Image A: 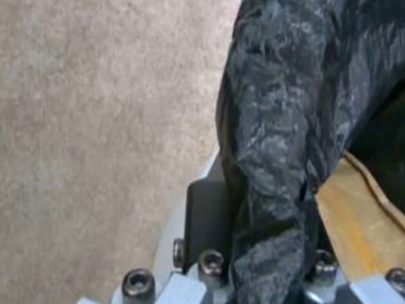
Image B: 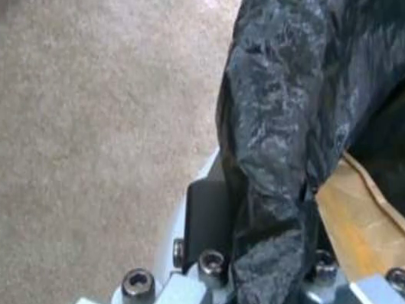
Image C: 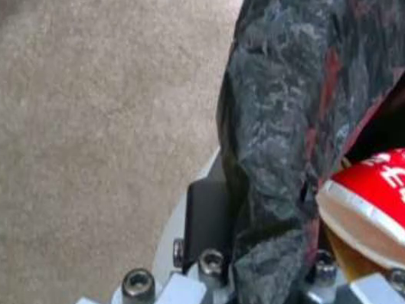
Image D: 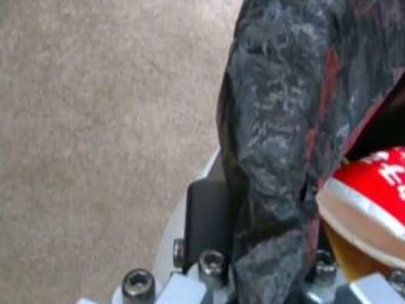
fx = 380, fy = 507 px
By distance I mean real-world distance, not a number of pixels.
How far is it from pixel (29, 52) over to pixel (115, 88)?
0.116 m
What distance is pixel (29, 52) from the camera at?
0.503 m
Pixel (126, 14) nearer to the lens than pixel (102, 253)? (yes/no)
no
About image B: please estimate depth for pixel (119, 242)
0.480 m
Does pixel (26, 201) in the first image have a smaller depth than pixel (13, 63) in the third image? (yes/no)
yes
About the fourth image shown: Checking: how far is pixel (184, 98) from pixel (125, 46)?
0.104 m
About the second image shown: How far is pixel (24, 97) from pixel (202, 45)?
0.311 m
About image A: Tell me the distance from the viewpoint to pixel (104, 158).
0.434 m
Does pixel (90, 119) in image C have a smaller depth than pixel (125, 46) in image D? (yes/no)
yes
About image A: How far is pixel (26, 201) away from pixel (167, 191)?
0.152 m
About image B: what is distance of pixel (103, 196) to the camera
0.497 m
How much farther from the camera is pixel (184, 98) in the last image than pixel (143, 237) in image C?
0.116 m
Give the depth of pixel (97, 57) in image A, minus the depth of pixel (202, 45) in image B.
-0.206 m
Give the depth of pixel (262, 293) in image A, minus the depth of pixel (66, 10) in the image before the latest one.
-0.442 m
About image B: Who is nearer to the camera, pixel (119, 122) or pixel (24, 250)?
pixel (24, 250)
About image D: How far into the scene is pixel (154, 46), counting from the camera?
0.575 m
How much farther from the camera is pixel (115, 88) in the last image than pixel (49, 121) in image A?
0.093 m
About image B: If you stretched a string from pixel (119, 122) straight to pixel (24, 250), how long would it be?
0.189 m
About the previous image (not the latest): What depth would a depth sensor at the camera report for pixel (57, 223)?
0.415 m
